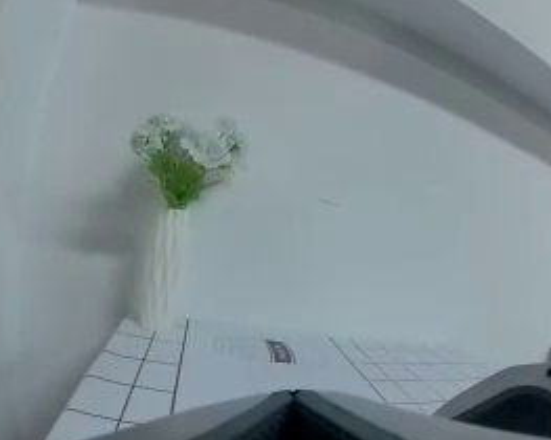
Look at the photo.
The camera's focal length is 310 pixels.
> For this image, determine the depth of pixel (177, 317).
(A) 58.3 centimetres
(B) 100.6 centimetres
A
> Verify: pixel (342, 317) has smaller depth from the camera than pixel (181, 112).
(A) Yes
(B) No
B
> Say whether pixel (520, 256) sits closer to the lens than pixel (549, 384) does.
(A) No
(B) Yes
A
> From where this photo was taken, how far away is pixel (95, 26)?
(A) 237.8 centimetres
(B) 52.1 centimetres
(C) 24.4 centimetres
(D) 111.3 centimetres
B
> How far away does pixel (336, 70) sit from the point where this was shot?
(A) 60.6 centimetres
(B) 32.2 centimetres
A
